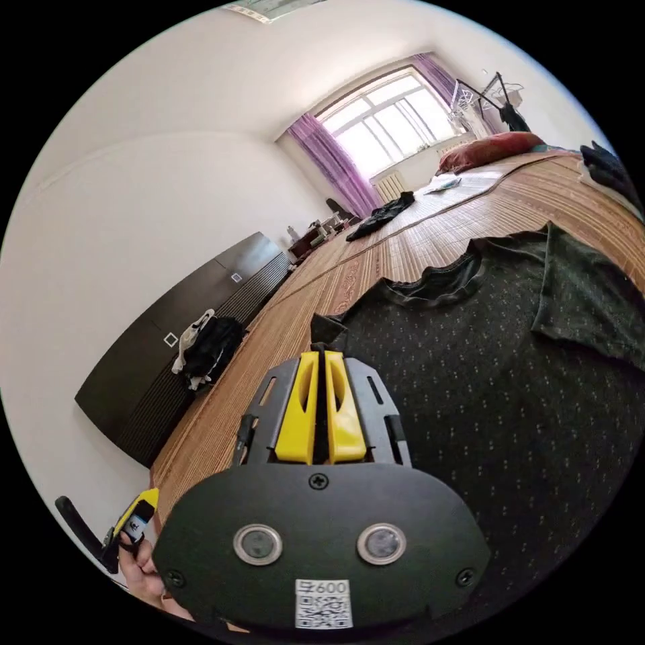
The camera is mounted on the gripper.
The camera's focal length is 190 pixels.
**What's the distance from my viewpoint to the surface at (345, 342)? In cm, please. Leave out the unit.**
37.4

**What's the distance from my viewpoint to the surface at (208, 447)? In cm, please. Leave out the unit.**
43.2

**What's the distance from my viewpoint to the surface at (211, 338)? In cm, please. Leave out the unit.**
84.3

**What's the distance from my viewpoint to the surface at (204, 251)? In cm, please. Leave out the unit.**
146.3

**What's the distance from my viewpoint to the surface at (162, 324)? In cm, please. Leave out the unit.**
105.8

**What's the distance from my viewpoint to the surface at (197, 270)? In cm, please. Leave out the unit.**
137.2

